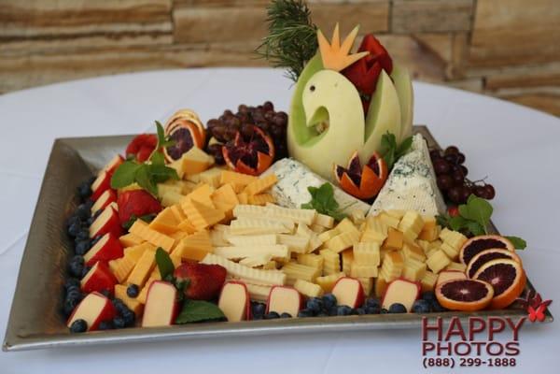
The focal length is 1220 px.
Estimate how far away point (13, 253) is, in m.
1.435
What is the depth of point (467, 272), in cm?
134.0
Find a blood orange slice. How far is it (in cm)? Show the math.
Location: (464, 294)
Edge pixels: (436, 294), (493, 294)
Size in the image = 493 - 436 = 57 px
Actual size: about 6.0 cm
Depth = focal length * actual size / size in the image = 1220 * 6.0 / 57 = 128.4 cm
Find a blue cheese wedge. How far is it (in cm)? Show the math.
Location: (300, 184)
Edge pixels: (264, 173), (369, 209)
Size in the image = sqrt((369 - 264)^2 + (209 - 173)^2) = 111 px
Actual size: about 13.5 cm
Depth = focal length * actual size / size in the image = 1220 * 13.5 / 111 = 148.4 cm
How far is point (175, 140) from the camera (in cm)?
162.8
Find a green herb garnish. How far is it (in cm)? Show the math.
Location: (475, 220)
Edge pixels: (438, 216), (526, 243)
Size in the image = sqrt((526 - 438)^2 + (243 - 216)^2) = 92 px
Actual size: about 10.9 cm
Depth = focal length * actual size / size in the image = 1220 * 10.9 / 92 = 144.5 cm
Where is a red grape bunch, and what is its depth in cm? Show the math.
Location: (245, 128)
Edge pixels: (209, 133), (287, 122)
Size in the image = sqrt((287 - 209)^2 + (133 - 122)^2) = 79 px
Actual size: about 10.3 cm
Depth = focal length * actual size / size in the image = 1220 * 10.3 / 79 = 159.1 cm
